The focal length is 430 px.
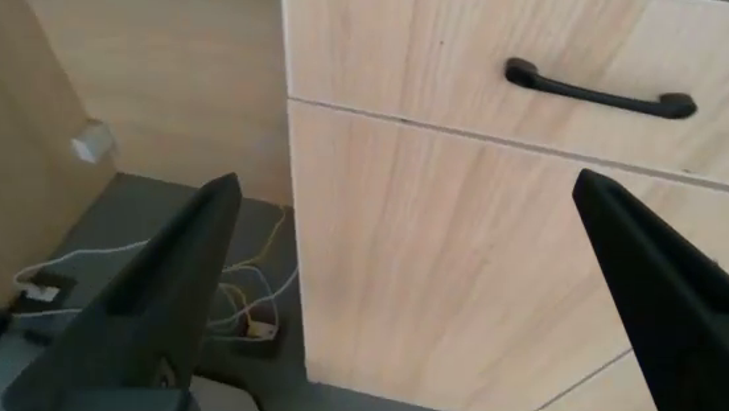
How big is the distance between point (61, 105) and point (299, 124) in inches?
38.23

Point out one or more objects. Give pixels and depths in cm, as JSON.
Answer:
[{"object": "drawer fronts", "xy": [487, 230], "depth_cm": 42.7}]

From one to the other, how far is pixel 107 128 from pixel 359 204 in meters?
1.028

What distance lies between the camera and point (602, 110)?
297mm

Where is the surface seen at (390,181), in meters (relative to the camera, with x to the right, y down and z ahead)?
(0.024, -0.021, 0.399)

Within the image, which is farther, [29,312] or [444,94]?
[29,312]

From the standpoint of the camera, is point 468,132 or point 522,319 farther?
point 522,319

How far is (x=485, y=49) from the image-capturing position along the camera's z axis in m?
0.280

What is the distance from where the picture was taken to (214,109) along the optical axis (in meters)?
1.050

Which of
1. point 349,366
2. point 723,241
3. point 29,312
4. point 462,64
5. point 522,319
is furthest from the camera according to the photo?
point 29,312

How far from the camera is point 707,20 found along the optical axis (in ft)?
0.795

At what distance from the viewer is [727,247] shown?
385 mm

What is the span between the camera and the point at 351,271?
550 mm

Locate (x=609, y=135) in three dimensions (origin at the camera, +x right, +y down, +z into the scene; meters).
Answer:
(0.182, -0.052, 0.314)

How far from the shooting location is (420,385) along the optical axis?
2.797ft

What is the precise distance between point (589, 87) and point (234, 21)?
0.756 metres

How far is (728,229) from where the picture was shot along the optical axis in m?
0.367

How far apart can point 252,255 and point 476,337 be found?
69.6 cm
